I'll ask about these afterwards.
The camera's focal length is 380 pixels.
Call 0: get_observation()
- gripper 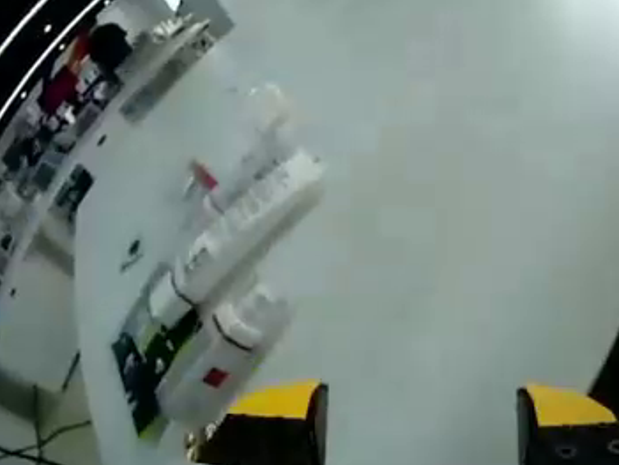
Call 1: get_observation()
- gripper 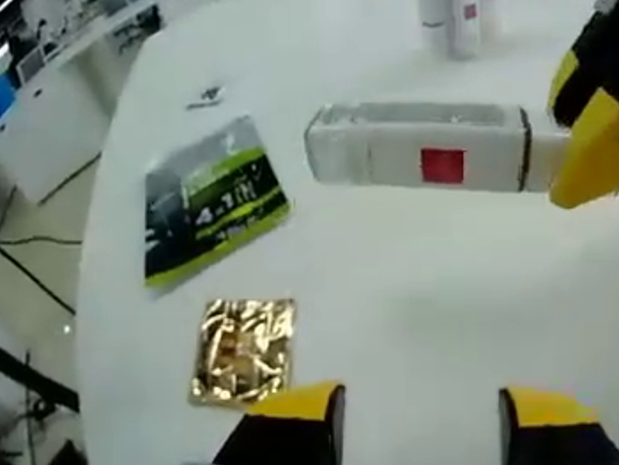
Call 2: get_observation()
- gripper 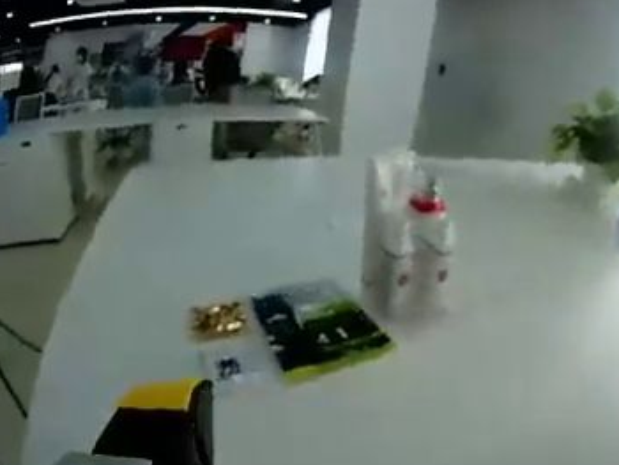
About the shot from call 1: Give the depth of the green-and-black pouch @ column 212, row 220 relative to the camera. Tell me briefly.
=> Its depth is about 10.5 inches.
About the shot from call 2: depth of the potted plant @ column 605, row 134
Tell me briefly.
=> 32.8 inches from the camera.
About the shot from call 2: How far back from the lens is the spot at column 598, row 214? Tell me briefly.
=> I'd say 31.3 inches.
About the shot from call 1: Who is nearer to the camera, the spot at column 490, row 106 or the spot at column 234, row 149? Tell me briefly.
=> Going with the spot at column 490, row 106.
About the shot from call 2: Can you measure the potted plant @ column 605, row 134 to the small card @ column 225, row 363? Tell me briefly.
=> My estimate is 45.4 inches.
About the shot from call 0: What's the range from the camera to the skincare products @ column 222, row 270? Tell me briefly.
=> That's 11.3 inches.
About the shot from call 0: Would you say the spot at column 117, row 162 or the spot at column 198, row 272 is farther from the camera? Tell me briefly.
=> That would be the spot at column 117, row 162.
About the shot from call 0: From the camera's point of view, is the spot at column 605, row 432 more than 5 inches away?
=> No
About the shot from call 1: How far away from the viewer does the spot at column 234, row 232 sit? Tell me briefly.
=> Roughly 9.9 inches.
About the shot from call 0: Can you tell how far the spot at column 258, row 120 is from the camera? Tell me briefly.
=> Estimated at 15.3 inches.
